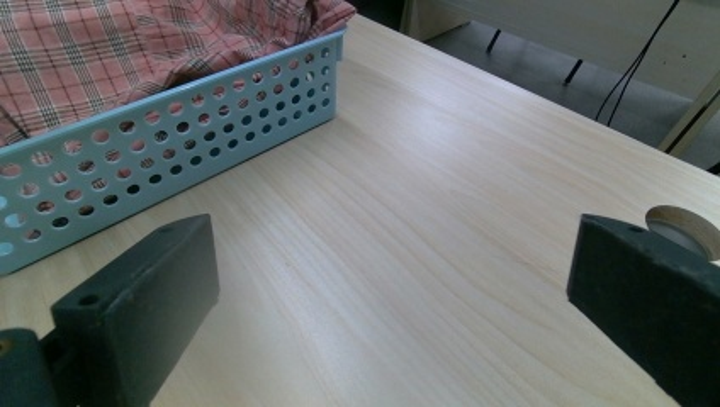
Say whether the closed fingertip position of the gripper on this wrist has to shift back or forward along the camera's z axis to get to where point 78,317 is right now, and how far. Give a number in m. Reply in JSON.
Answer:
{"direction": "back", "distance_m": 0.057}

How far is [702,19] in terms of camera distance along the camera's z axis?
1043mm

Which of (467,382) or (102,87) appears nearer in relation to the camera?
(467,382)

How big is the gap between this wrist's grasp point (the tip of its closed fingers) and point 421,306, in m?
0.12

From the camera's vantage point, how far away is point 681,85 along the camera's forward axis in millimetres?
1163

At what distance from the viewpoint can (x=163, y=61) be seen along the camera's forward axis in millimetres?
318

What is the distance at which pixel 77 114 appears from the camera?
0.28 m

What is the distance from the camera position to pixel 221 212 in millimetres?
266

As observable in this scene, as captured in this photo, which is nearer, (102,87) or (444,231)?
(444,231)

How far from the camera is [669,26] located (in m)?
1.10

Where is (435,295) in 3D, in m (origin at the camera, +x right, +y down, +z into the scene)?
(0.046, 0.056, 0.223)

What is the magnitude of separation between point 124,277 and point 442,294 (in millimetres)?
190

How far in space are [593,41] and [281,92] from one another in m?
1.41

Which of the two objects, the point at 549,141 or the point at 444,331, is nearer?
the point at 444,331

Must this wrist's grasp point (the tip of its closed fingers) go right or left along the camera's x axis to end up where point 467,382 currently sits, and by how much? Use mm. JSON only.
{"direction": "right", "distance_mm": 47}

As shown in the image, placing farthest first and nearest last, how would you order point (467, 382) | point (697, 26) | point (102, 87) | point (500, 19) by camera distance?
point (500, 19) → point (697, 26) → point (102, 87) → point (467, 382)

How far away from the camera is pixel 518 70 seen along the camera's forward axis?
5.644ft

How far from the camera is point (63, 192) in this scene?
0.715 feet

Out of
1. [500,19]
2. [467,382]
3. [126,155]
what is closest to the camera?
[467,382]

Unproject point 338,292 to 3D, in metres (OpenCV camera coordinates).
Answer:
(-0.013, 0.055, 0.224)

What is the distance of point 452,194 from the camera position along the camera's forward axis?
0.921ft

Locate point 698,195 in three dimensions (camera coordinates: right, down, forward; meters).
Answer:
(0.264, -0.005, 0.285)

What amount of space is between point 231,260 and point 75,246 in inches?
4.22

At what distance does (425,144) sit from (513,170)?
75mm

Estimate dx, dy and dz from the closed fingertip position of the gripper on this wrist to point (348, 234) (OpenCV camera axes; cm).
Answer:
(-1.6, 1.5, 14.2)

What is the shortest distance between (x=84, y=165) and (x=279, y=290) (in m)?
0.15

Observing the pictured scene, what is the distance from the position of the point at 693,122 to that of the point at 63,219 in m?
1.60
